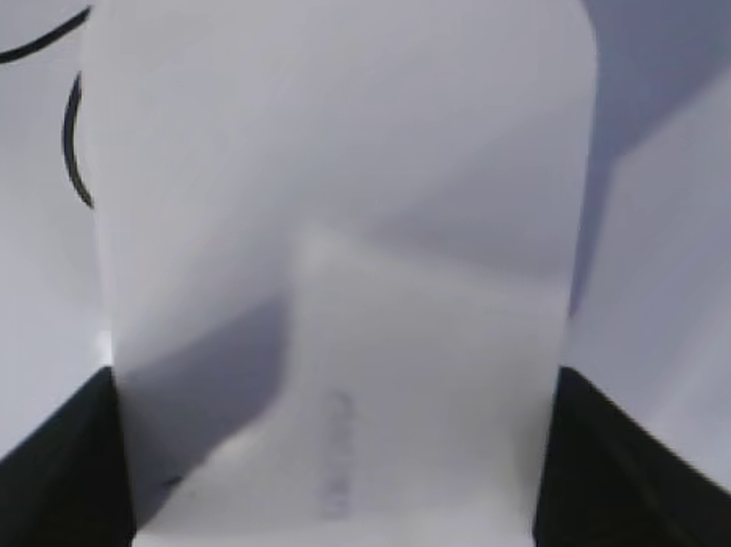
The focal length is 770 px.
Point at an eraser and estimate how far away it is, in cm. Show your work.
Position in the image: (338, 218)
Endpoints: (107, 297), (567, 297)
Apparent span = 567 − 107 = 460 px
Actual span ≈ 5.9 cm
Distance from the camera = focal length × actual span / apparent span = 770 × 5.9 / 460 = 9.9 cm
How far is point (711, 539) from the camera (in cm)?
7.3
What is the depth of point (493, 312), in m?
0.10
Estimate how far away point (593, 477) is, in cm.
9.1
